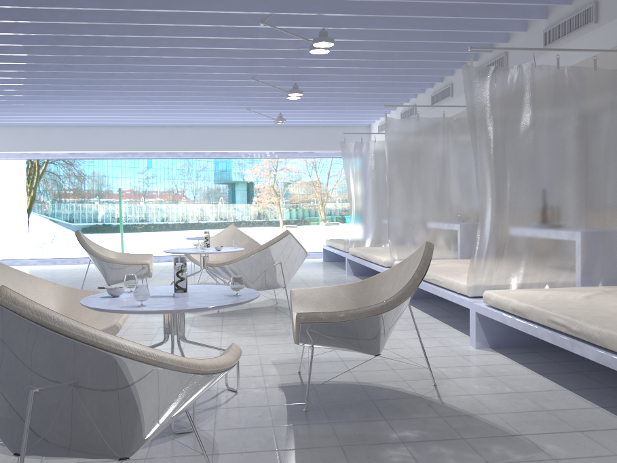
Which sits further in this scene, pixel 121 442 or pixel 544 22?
pixel 544 22

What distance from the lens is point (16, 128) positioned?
10413 millimetres

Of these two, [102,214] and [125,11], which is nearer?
[125,11]

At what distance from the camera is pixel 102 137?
34.8 ft

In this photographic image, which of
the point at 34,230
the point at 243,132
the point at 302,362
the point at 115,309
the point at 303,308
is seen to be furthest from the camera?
the point at 34,230

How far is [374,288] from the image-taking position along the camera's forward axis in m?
3.41

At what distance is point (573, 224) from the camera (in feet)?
13.3

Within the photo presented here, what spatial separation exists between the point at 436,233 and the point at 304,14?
8.80ft

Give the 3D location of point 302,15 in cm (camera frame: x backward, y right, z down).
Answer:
(-503, -5, -180)

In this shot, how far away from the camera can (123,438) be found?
1710 mm

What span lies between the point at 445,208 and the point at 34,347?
524 cm

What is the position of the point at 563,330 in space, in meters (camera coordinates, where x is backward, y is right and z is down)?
(-2.92, 1.23, 0.48)

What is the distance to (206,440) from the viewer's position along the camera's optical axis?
2.44m

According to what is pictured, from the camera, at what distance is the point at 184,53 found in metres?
5.94

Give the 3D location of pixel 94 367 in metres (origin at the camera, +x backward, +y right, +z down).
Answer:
(-1.55, -0.56, 0.35)

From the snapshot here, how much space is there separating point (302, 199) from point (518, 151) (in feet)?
29.6

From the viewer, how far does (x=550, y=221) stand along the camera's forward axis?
407 centimetres

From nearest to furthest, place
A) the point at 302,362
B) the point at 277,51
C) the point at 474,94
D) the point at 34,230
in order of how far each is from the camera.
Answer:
the point at 302,362 → the point at 474,94 → the point at 277,51 → the point at 34,230

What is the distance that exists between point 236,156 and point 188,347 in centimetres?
731

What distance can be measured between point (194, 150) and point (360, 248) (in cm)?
424

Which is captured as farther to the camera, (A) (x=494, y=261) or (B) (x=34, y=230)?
(B) (x=34, y=230)

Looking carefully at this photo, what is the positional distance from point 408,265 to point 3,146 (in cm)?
940

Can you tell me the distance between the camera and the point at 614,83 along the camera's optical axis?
4.11m
